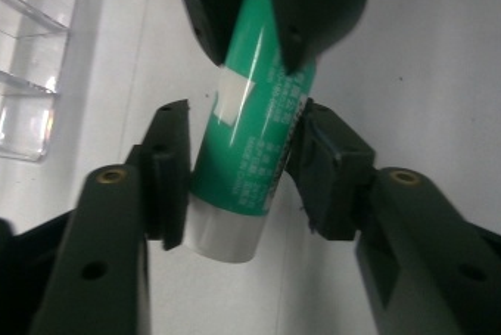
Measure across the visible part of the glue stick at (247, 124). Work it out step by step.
Physical span ~ 2.1 cm
Edges: (212, 113), (289, 137)
Apparent span = sqrt((289 - 212)**2 + (137 - 113)**2) = 81 px
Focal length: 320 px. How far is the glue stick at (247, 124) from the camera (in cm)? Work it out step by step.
Depth = focal length * physical span / apparent span = 320 * 2.1 / 81 = 8.3 cm
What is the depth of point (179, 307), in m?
0.139
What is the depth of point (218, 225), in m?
0.082
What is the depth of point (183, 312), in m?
0.138
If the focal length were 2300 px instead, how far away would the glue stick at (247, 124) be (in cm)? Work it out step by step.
Depth = focal length * physical span / apparent span = 2300 * 2.1 / 81 = 59.6 cm
